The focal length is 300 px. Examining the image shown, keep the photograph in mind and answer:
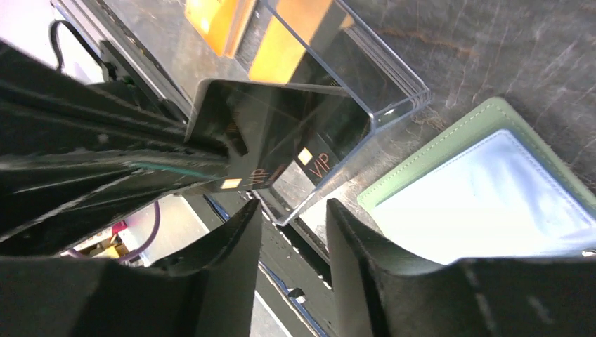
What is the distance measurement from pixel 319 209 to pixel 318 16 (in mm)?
139

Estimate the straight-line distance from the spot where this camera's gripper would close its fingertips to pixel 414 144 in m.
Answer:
0.078

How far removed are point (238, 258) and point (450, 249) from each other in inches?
5.23

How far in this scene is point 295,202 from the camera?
10.27 inches

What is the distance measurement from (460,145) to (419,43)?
55 millimetres

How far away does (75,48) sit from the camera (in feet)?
1.602

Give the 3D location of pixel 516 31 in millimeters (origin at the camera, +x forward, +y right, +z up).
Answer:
(124, 91, 57)

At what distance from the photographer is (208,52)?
10.67 inches

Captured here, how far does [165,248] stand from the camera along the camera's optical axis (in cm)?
55.8

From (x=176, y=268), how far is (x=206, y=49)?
0.248 m

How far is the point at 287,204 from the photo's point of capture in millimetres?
271

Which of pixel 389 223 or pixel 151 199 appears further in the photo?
pixel 389 223

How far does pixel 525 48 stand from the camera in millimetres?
124

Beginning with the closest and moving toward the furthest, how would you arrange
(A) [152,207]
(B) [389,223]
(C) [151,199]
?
(C) [151,199] < (B) [389,223] < (A) [152,207]

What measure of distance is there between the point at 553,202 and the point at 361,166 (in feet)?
0.329

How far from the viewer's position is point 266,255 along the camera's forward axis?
0.323m

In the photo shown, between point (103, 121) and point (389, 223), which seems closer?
point (103, 121)

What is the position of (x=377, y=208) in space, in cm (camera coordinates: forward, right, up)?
(19.8, 5.3, -2.6)

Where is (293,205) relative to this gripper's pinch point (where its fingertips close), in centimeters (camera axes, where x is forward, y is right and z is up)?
(11.5, -0.2, -1.4)

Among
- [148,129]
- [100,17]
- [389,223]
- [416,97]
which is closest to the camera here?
[148,129]

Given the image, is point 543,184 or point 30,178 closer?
point 30,178

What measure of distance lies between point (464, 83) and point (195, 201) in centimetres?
33.0

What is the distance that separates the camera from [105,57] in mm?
418

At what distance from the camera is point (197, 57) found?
0.934 feet

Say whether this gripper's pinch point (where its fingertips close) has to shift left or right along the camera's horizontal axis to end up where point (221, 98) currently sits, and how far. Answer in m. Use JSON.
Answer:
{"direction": "left", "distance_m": 0.024}

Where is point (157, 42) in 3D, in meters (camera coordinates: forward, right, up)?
(0.326, -0.151, 0.138)

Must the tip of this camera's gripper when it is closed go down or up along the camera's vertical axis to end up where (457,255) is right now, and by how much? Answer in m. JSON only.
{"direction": "down", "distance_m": 0.030}
